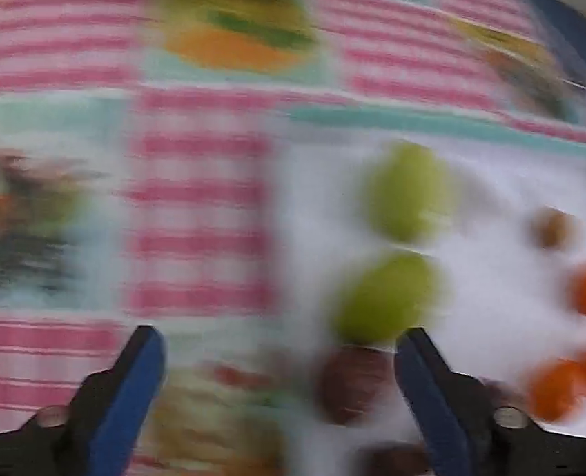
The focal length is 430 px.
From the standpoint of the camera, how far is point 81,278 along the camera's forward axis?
175 millimetres

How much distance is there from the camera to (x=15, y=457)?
0.195ft

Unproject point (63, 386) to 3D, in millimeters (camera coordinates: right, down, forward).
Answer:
(-98, 66, 156)

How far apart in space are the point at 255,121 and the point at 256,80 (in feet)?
0.092

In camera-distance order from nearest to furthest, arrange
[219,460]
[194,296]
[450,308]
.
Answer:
1. [219,460]
2. [194,296]
3. [450,308]

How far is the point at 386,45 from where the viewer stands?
0.884 feet

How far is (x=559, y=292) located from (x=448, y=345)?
9.7 cm

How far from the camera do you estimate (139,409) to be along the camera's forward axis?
0.091 metres

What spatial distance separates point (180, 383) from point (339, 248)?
9.8cm

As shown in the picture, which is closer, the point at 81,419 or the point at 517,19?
the point at 81,419

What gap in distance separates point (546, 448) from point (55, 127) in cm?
24.0

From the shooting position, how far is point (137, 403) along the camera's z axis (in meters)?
0.089

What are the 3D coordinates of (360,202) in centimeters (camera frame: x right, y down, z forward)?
(3.5, -1.8, 21.7)

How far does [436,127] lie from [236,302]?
0.468 ft

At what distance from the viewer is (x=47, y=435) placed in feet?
0.217

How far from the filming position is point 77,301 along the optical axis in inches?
6.73

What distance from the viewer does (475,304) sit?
21.3cm

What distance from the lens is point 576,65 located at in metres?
0.357

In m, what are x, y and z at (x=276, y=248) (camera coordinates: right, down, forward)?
(-0.008, 0.005, 0.202)

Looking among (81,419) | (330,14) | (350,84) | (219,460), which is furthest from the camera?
(330,14)

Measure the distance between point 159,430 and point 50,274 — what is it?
0.279ft

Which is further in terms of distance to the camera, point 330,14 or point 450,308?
point 330,14
